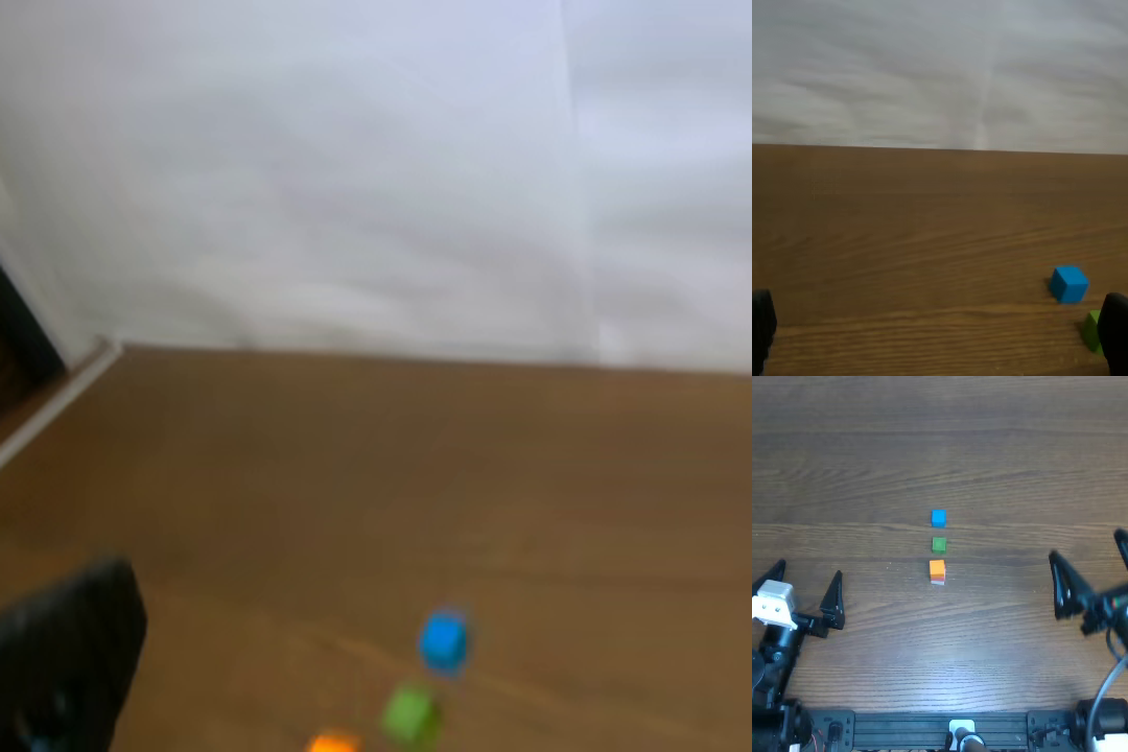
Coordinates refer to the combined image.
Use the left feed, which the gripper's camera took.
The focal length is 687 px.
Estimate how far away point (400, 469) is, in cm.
67.5
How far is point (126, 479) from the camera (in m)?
0.769
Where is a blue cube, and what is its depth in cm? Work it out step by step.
Pixel: (441, 642)
Edges: (443, 610), (443, 675)
Apparent size = 675 - 610 = 65 px
True size ≈ 4.7 cm
Depth = focal length · true size / apparent size = 687 · 4.7 / 65 = 49.7 cm
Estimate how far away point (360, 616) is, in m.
0.544
